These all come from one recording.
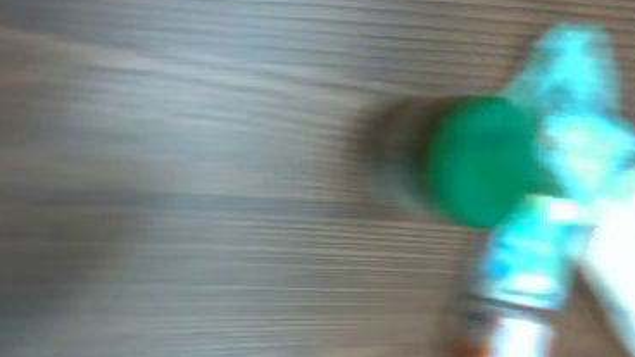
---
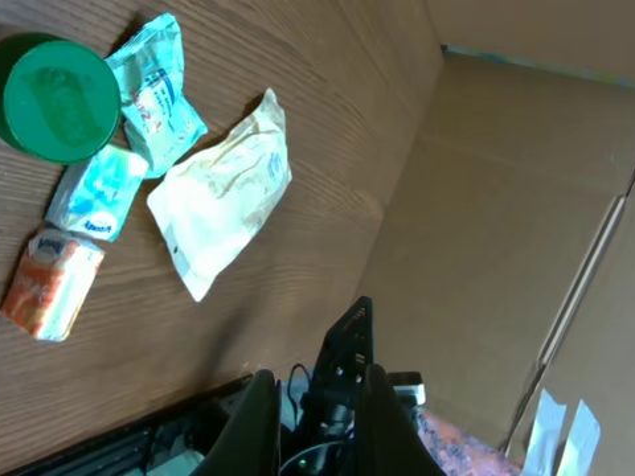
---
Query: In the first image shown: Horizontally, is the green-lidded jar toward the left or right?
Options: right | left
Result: right
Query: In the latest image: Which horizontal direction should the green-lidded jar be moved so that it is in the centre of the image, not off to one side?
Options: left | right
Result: right
